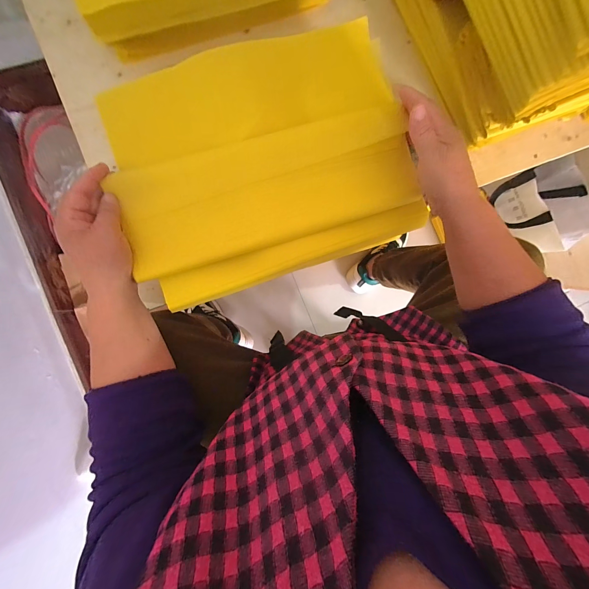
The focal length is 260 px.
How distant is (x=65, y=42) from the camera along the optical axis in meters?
0.406

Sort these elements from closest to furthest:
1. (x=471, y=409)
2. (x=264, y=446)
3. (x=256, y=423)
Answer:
1. (x=471, y=409)
2. (x=264, y=446)
3. (x=256, y=423)

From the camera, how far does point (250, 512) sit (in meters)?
0.172

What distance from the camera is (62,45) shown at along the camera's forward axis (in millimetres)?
405

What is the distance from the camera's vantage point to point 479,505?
13.4 centimetres

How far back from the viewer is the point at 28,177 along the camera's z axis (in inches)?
29.69

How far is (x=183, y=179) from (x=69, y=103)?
0.274m

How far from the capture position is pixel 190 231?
1.021 feet

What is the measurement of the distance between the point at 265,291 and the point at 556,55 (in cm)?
69.2

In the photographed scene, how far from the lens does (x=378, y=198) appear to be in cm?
33.9

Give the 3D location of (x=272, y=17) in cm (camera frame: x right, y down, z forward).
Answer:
(-3.6, -45.3, 43.3)

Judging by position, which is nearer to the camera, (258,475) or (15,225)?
(258,475)

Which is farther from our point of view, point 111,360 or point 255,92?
point 255,92

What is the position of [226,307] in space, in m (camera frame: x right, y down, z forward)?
(-0.212, 0.041, 0.823)

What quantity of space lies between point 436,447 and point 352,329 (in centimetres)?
23.6

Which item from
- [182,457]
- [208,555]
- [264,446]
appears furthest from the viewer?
[182,457]

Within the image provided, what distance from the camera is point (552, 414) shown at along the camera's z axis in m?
0.155

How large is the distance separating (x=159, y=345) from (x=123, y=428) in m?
0.089

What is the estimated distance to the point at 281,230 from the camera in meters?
0.332

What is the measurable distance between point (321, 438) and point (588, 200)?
98.2 centimetres

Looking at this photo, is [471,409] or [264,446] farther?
[264,446]

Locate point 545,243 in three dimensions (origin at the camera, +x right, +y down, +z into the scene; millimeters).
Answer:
(686, -140, 722)

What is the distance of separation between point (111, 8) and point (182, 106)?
0.509 feet
